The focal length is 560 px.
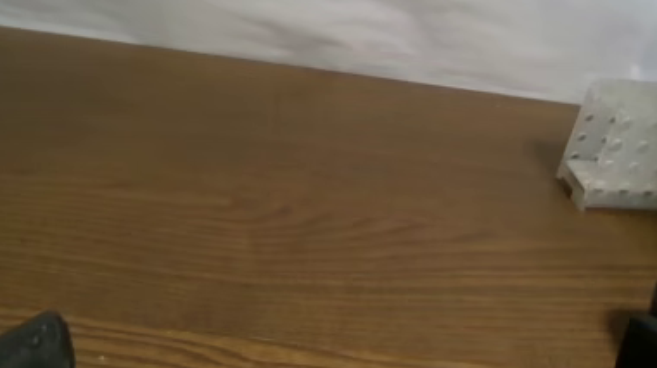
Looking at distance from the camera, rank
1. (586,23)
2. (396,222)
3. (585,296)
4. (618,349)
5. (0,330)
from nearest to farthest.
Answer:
1. (0,330)
2. (618,349)
3. (585,296)
4. (396,222)
5. (586,23)

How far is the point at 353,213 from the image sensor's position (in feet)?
1.384

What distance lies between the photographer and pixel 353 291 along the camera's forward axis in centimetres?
35.7

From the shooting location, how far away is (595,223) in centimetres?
44.4

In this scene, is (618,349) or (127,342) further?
(618,349)

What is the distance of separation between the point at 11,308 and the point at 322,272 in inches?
7.06

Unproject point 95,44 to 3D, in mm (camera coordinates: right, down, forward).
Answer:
(-264, -160, 632)

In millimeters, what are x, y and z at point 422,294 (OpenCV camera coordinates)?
(60, 70, 360)

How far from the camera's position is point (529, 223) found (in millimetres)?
434

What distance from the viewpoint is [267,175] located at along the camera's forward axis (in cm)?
45.2

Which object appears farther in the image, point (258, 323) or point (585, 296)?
point (585, 296)

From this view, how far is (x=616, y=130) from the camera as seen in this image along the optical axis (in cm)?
43.0

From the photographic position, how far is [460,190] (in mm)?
462

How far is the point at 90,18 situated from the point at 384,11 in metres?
0.331

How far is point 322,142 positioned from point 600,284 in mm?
249

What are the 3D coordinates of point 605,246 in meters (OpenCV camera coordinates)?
(0.210, 0.047, 0.421)

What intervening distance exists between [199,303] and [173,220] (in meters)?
0.080

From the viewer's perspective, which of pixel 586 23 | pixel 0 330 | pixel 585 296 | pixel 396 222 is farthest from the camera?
pixel 586 23

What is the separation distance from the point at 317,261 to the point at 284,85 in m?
0.271

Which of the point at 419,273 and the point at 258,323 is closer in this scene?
the point at 258,323

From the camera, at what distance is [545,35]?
0.589 meters

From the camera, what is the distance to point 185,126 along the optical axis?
50.0 centimetres

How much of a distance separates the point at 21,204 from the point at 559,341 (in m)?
0.362
